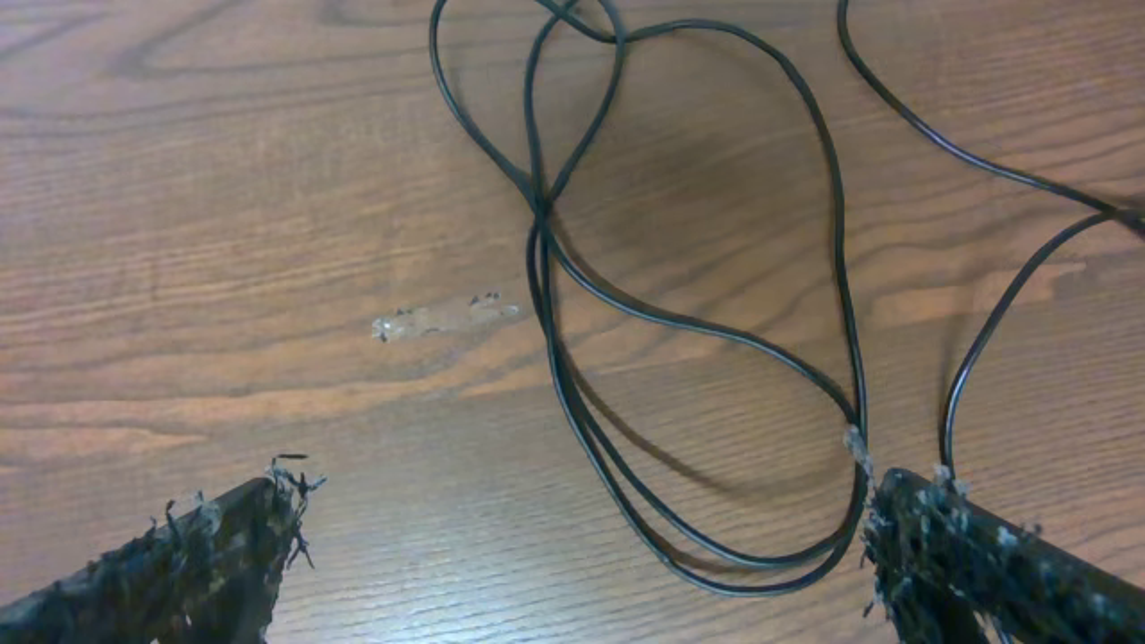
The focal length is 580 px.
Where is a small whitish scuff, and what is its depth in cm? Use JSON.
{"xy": [458, 313], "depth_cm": 32.3}
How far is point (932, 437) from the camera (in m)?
0.296
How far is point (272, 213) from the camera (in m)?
0.342
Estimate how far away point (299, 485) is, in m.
0.307
